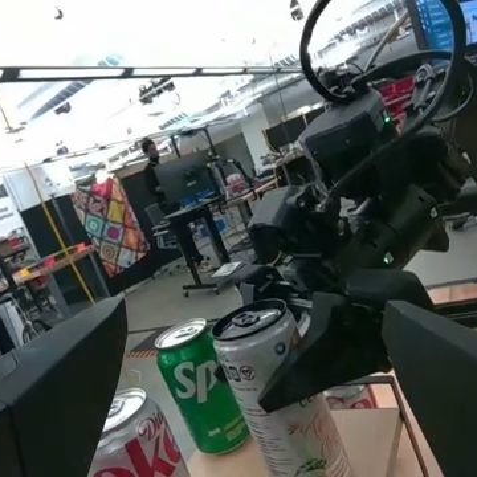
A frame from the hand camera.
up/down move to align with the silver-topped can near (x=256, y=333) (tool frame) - Down 8.9 centimetres.
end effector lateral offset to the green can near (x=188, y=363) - Left 3.7 centimetres.
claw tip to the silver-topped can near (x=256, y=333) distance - 16.3 centimetres.
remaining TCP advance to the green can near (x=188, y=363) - 23.3 centimetres.
